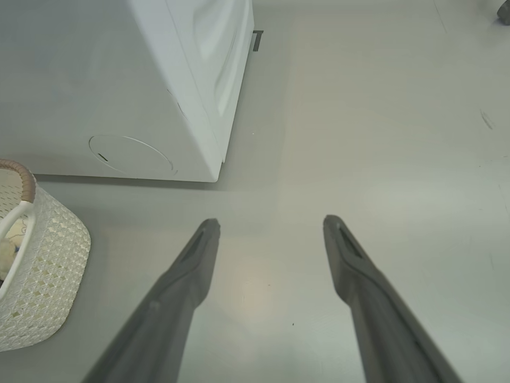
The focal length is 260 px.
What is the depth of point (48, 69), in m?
0.230
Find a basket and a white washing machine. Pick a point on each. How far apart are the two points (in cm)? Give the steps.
Basket: at (16, 317), depth ~ 25.6 cm
White washing machine: at (87, 85), depth ~ 24.5 cm
Difference in the image plane ~ 24.2 cm
Depth difference = 25.6 - 24.5 = 1.1 cm
Total distance = sqrt(difference in the image plane**2 + depth difference**2) = sqrt(24.2**2 + 1.1**2) = 24.2 cm
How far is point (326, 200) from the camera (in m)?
0.396
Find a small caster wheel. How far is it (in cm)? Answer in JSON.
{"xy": [507, 14], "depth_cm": 56.2}
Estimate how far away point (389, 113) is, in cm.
46.9
